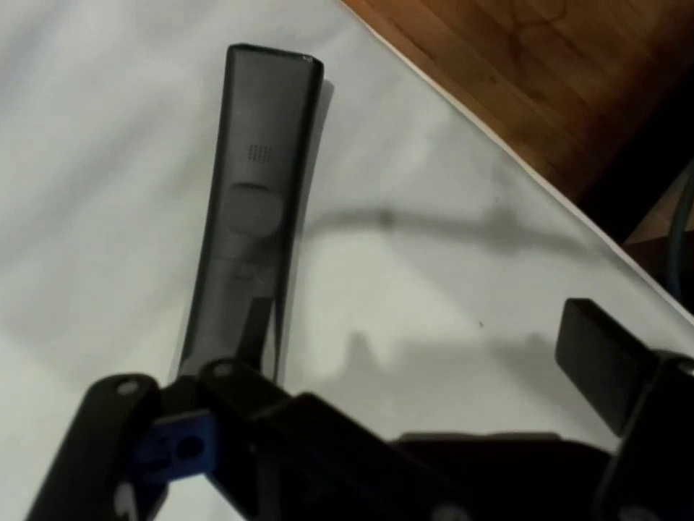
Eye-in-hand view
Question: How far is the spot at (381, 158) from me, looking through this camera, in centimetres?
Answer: 31.1 cm

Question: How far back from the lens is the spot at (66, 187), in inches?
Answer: 11.1 in

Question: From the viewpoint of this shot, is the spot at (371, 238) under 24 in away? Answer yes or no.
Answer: yes

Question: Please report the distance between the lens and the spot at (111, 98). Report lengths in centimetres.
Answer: 29.1 cm

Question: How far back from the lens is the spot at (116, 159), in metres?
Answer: 0.287 m

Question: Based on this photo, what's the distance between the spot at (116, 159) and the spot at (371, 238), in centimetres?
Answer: 14.9 cm

